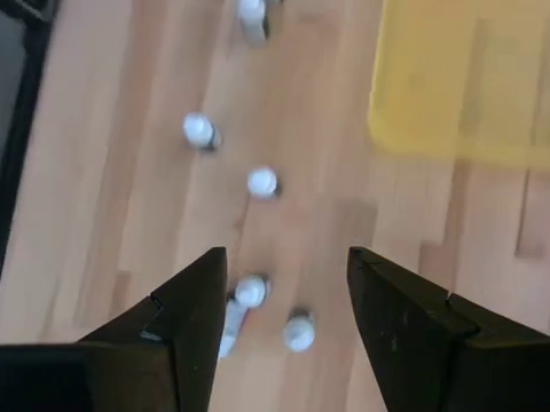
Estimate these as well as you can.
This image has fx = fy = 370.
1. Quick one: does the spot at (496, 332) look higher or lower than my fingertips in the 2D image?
lower
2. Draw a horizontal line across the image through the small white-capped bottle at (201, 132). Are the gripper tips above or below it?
below
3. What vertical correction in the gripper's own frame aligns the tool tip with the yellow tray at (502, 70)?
up: 5.3 cm
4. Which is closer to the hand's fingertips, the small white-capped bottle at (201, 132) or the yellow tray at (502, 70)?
the small white-capped bottle
